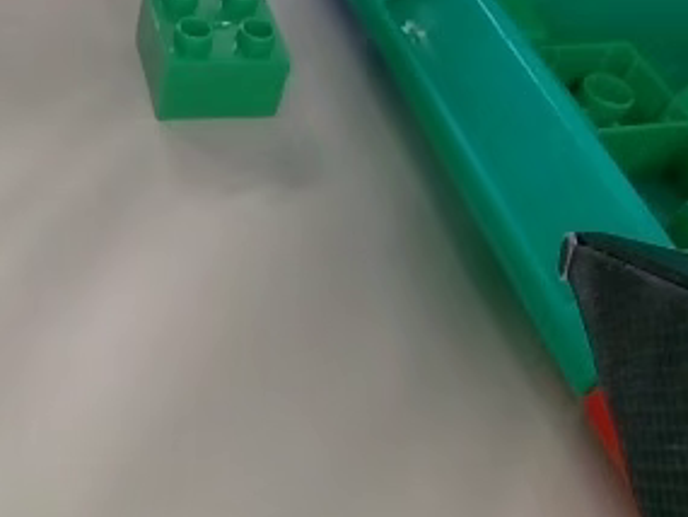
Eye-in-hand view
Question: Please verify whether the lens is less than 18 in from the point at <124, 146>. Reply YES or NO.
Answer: YES.

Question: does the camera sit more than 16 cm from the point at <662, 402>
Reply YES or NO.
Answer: NO.

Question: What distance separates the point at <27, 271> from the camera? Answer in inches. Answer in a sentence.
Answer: Measured from the camera, the point at <27, 271> is 7.6 in away.

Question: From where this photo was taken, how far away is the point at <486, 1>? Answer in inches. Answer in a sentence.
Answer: Seen from the camera, the point at <486, 1> lies at a depth of 8.7 in.

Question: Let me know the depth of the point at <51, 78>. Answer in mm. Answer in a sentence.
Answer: Measured from the camera, the point at <51, 78> is 232 mm away.

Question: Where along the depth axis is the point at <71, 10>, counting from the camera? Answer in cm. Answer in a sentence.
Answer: The camera sees the point at <71, 10> at a depth of 25.0 cm.

